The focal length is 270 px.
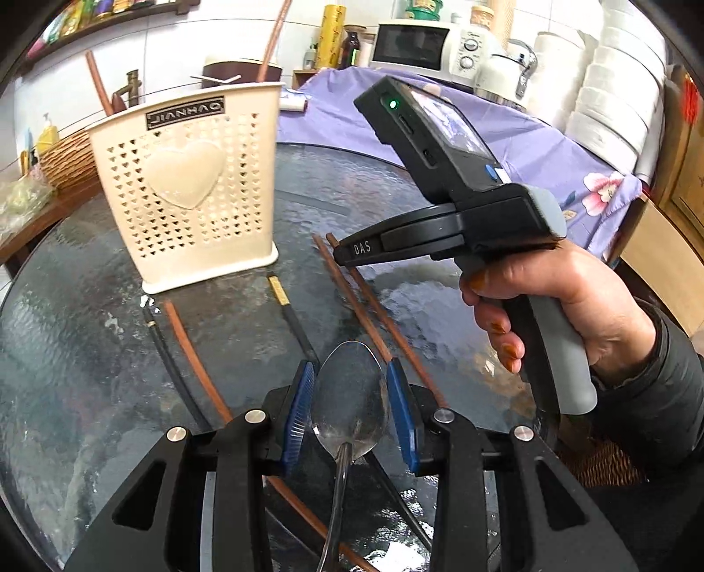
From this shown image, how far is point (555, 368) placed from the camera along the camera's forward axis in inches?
4.32

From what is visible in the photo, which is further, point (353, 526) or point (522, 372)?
point (522, 372)

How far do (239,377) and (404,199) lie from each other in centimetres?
33.0

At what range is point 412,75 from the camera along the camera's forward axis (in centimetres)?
67.9

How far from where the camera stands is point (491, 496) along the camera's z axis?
117 millimetres

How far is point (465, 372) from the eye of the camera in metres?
0.18

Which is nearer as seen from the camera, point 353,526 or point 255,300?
point 353,526

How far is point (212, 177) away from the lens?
0.16 metres

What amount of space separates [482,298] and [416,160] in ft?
0.27

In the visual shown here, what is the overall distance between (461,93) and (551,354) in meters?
0.80

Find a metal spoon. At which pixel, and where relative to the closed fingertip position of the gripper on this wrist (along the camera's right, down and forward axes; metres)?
(350, 398), offset (0.000, 0.010, -0.018)

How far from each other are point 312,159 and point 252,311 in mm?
379

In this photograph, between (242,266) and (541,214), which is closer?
(541,214)

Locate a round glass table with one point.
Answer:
(79, 352)

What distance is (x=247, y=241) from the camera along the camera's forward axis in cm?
21.1

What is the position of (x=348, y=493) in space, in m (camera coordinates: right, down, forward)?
(-0.002, 0.108, 0.118)

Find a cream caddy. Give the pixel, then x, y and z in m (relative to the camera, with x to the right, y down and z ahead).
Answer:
(193, 193), at (-0.112, -0.073, 0.158)

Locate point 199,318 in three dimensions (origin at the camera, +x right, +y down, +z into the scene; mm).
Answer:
(-118, 17, 186)

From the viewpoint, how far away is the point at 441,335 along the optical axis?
20.5 cm

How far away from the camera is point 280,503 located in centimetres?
10.8
